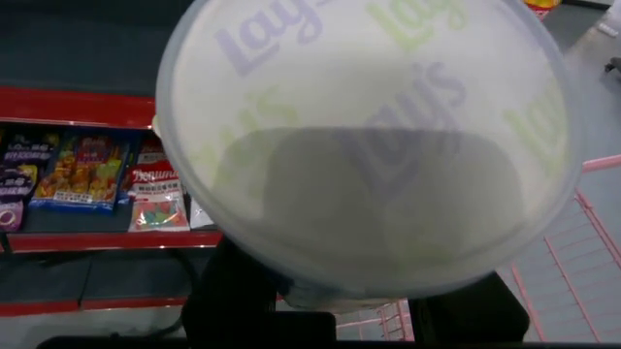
Of the surface at [16, 222] and the surface at [68, 325], which lies nearer to the camera? Answer in a sentence. Answer: The surface at [16, 222] is nearer the lens.
Of the surface at [137, 219] and the surface at [79, 25], which lies nearer to the camera? Answer in a sentence. Answer: The surface at [79, 25] is nearer the lens.
Of the surface at [42, 60] and the surface at [163, 214], which lies nearer to the camera? Answer in a sentence. Answer: The surface at [42, 60] is nearer the lens.
Find the depth of the surface at [98, 74]. Tell me briefly. Answer: About 39.6 cm.
How far do you reckon the surface at [98, 74] is from the surface at [79, 25]? Answer in a sentence. Answer: It comes to 11.6 cm.
Estimate the real-world distance between the surface at [16, 222] and the surface at [42, 60]. Tell me briefly. Answer: Straight line: 47.3 cm.
Distance, the surface at [163, 214] to the surface at [68, 325]? Answer in a sentence. Answer: My estimate is 64.3 cm.
